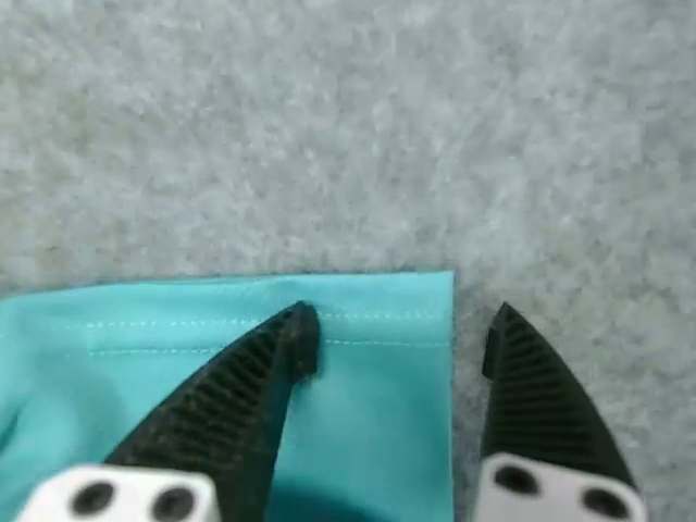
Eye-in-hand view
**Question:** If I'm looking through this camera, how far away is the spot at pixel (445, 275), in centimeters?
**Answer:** 12.0 cm

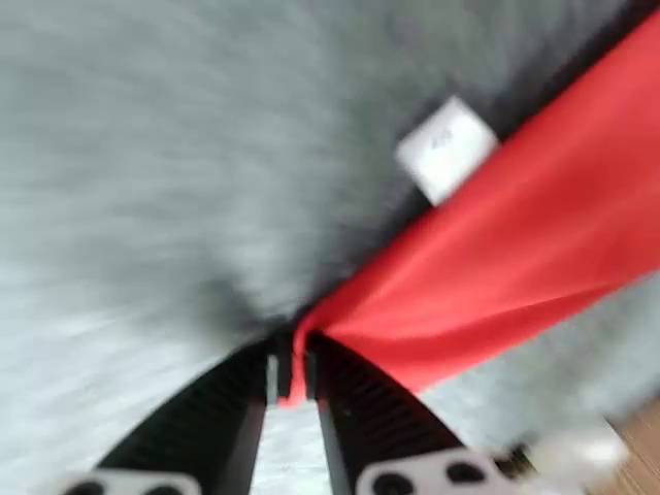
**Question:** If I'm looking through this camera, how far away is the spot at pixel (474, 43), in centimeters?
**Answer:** 8.8 cm

